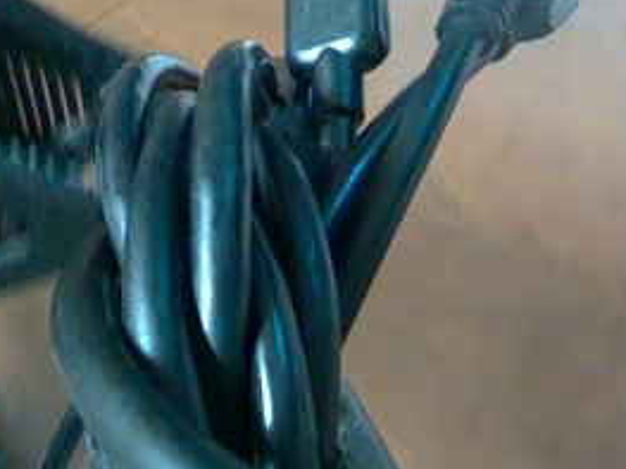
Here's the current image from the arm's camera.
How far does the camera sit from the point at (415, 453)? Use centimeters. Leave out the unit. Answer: 49.2
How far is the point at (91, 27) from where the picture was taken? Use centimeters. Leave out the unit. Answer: 100.3
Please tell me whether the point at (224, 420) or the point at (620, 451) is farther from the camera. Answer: point at (620, 451)
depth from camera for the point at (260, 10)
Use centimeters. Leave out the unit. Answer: 91.0
